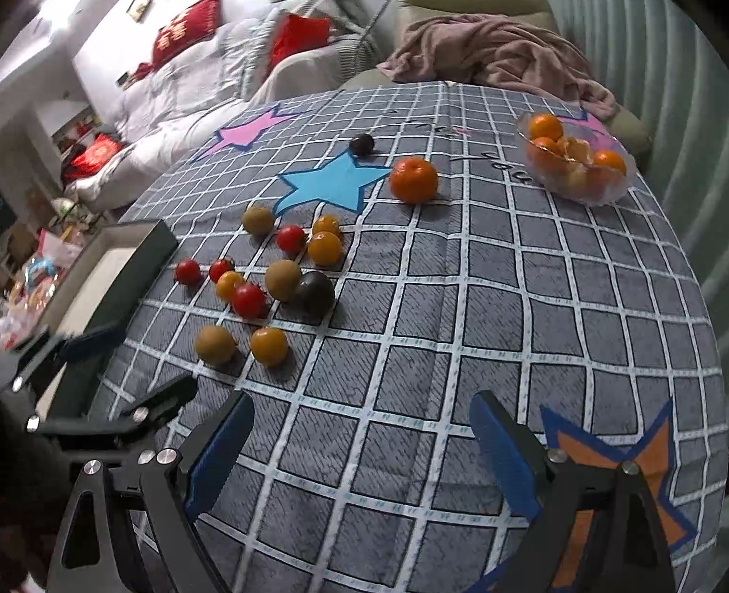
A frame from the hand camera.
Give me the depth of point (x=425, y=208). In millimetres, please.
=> 222 millimetres
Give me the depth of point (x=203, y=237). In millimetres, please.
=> 258 millimetres
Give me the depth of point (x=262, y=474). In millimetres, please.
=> 124 millimetres
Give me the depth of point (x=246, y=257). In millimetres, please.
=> 224 millimetres
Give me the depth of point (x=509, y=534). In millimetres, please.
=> 88 millimetres
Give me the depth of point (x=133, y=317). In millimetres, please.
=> 213 millimetres
